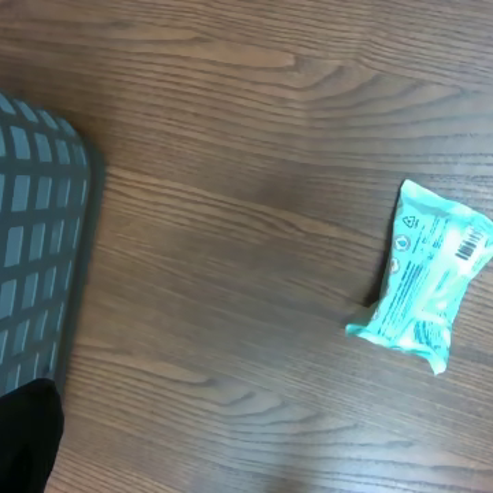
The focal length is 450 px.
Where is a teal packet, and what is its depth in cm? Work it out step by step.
Position in the image: (429, 274)
Endpoints: (390, 347), (458, 203)
Size in the image = √((458 − 390)² + (347 − 203)²) = 159 px
Physical size ≈ 12.1 cm
Depth = focal length × physical size / size in the image = 450 × 12.1 / 159 = 34.2 cm
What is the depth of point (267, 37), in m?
0.357
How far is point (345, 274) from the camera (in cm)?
36.8
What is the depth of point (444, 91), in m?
0.337
